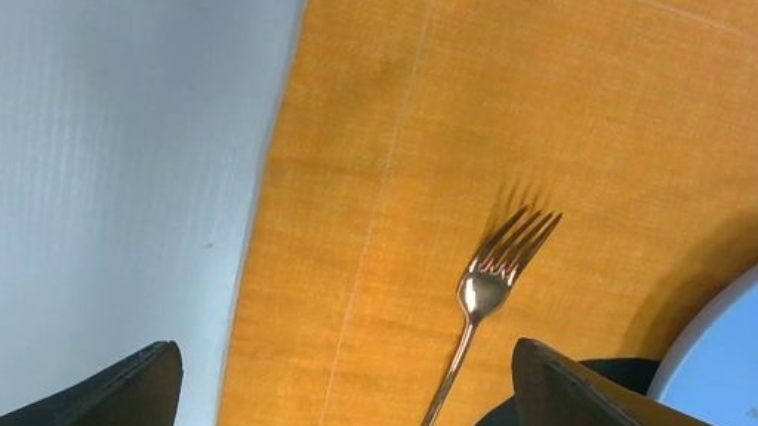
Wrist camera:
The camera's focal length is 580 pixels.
The side-to-side move that centers the gripper on the fork is 2.5 in to the right.
Relative to the jaws, the side-to-side position of the plate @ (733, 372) is 7.6 in to the right.
The approach depth from the fingertips to the fork is about 3.2 in.
Projected onto the approach axis, the distance from the fingertips to the plate comes to 2.7 in.
